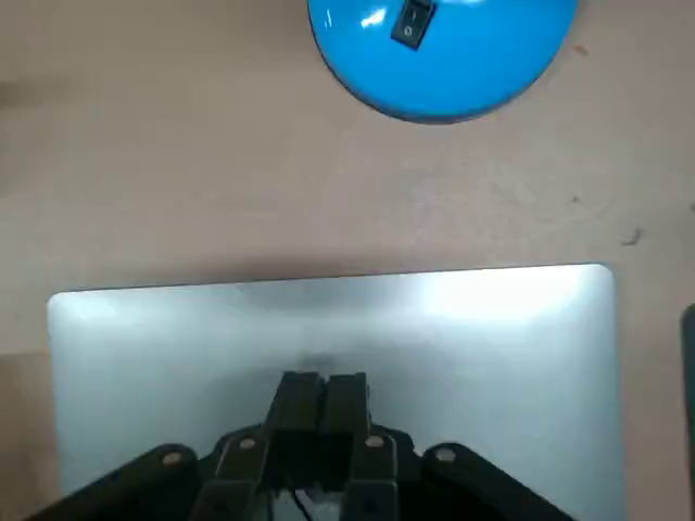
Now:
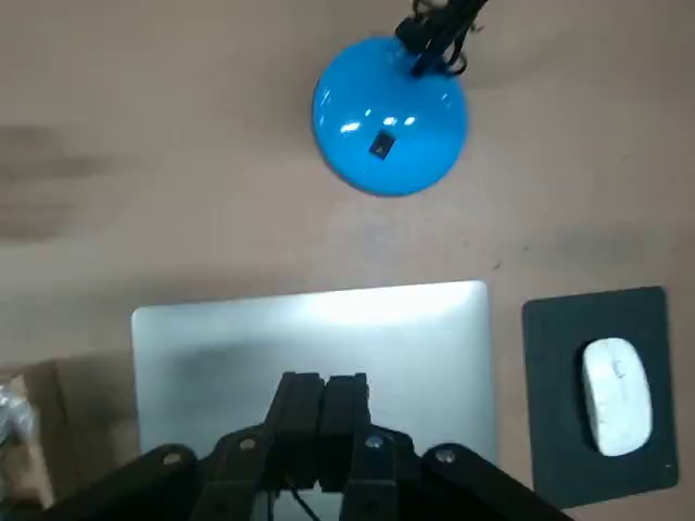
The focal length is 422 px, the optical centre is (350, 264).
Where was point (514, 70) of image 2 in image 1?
out of view
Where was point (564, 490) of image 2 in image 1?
out of view
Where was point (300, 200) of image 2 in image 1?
[291, 132]
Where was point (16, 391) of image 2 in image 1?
out of view
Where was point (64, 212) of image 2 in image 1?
out of view
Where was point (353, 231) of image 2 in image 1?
[375, 181]
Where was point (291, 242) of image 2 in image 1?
[277, 198]
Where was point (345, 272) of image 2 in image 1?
[362, 247]
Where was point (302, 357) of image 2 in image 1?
hidden
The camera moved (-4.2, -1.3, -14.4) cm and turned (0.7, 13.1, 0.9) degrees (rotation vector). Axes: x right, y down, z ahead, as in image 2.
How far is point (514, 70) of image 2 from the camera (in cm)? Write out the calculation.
Match in image 1: out of view, so can't triangulate
Estimated depth ≈ 39.4 cm
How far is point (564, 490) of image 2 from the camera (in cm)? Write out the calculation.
Match in image 1: out of view, so can't triangulate
Estimated depth ≈ 40.9 cm
